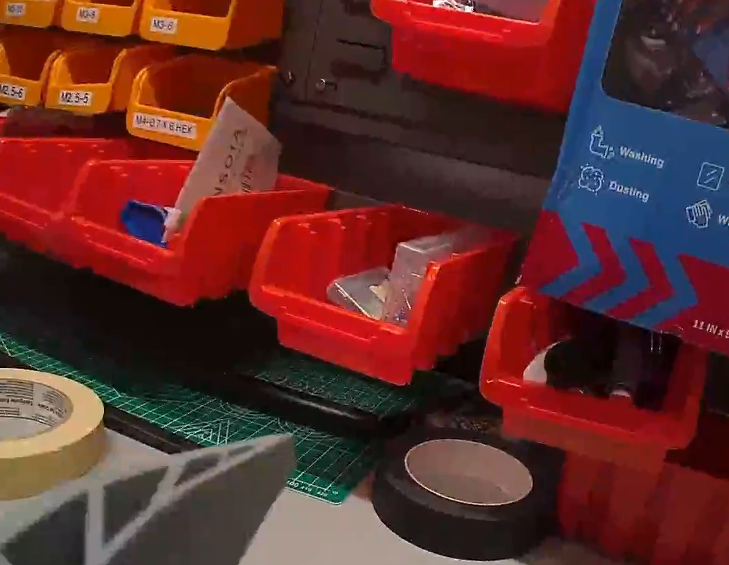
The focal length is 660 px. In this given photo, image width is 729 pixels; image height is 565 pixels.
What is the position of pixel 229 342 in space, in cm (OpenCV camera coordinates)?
(-11.8, 5.2, 59.6)

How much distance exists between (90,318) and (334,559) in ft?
1.198

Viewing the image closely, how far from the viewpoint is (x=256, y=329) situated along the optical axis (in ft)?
2.069

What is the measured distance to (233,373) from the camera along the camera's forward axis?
20.91 inches

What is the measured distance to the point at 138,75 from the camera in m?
0.557

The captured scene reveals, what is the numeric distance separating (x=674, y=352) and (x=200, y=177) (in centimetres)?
30.8

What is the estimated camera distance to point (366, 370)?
365mm

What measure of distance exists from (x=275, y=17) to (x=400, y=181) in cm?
17.0

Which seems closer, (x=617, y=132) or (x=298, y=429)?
(x=617, y=132)

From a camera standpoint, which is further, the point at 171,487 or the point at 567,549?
the point at 567,549

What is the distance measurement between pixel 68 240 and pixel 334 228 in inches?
6.97

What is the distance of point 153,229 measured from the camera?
1.508 feet

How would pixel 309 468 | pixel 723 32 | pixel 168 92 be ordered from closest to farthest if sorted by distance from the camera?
pixel 723 32 → pixel 309 468 → pixel 168 92

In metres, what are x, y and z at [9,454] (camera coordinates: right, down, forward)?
(-0.181, 0.086, 0.348)

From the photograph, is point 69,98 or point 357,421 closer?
point 357,421

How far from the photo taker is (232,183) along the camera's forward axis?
48.8 centimetres

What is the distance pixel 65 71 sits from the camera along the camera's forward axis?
0.606 m

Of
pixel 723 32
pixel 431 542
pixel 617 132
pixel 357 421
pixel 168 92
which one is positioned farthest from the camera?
pixel 168 92

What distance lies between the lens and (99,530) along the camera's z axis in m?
0.081

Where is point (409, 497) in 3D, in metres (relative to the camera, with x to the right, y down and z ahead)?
(0.021, 0.118, 0.360)

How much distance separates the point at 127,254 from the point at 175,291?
37 mm

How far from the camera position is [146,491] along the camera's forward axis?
0.090 meters

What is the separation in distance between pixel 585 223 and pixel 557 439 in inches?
4.55
